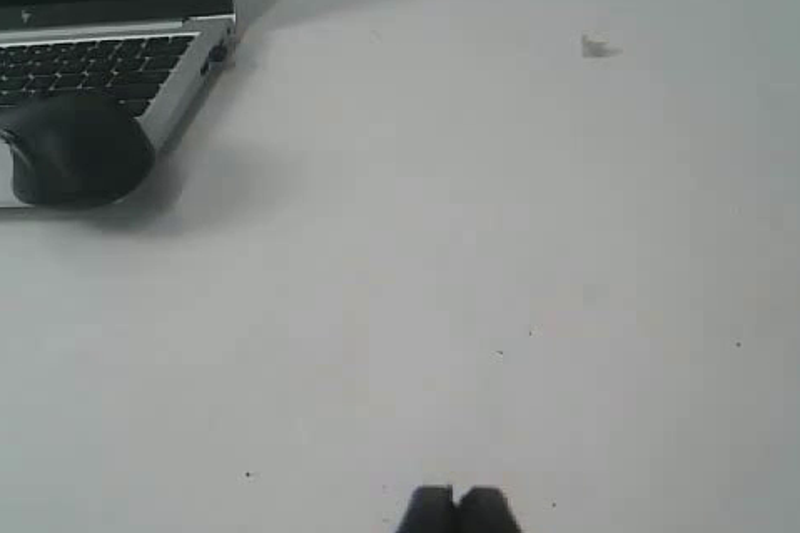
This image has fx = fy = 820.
After flipping this image so left swaps with right, is the black mouse at column 84, row 154 on the right or left?
A) right
B) left
-> A
Would the black mouse at column 84, row 154 be left of centre in a horizontally flipped copy of this image?
A) yes
B) no
-> B
Would the laptop at column 9, row 34 have to move leftward in the picture to reach its centre?
A) no
B) yes
-> A
